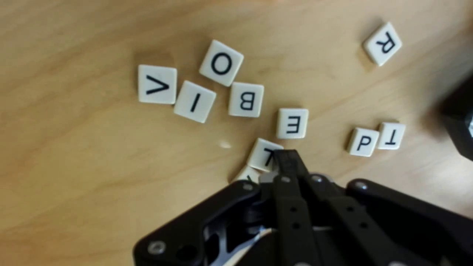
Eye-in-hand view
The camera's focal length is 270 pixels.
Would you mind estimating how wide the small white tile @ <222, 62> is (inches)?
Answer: 0.7
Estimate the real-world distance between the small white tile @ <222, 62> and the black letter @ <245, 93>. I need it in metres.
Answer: 0.021
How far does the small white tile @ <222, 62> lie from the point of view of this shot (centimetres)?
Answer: 14.1
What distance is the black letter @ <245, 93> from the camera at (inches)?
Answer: 5.9
